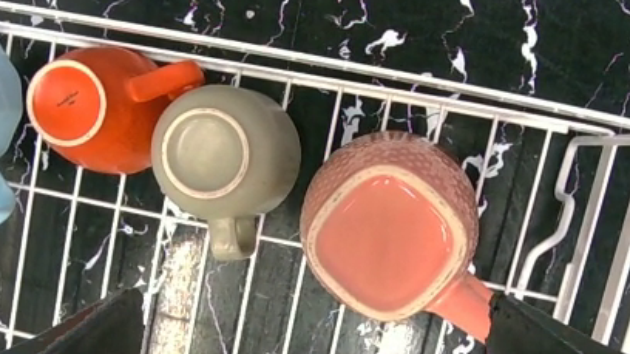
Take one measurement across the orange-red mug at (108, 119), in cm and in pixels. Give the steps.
Actual size ≈ 6.0 cm
Endpoints: (98, 171), (123, 48)
Size in the image = sqrt((123 - 98)^2 + (171 - 48)^2) = 126 px
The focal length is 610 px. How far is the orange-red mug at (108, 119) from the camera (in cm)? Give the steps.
Depth = focal length * actual size / size in the image = 610 * 6.0 / 126 = 29.0 cm
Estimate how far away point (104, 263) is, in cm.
38.1
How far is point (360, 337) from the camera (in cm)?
36.5
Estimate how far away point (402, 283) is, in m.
0.21
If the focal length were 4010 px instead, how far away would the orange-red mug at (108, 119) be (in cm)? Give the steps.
Depth = focal length * actual size / size in the image = 4010 * 6.0 / 126 = 191.0 cm
